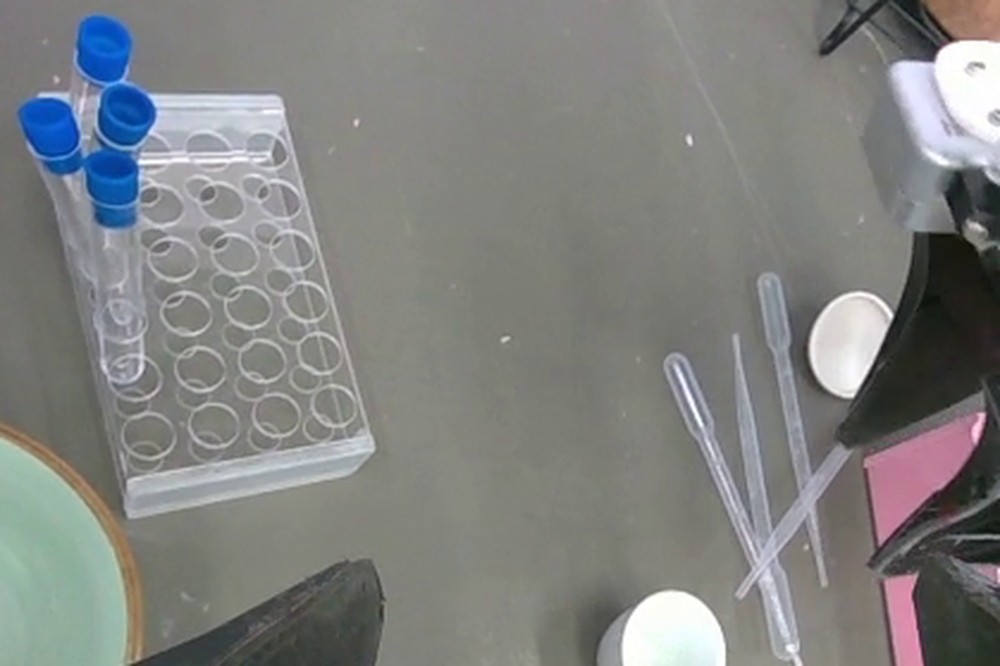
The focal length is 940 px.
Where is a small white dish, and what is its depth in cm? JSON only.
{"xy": [850, 330], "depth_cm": 47.2}
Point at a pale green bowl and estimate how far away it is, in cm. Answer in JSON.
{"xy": [1, 597], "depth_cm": 25.8}
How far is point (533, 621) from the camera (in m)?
0.360
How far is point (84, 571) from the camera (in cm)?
24.5
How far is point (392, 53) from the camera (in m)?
0.395
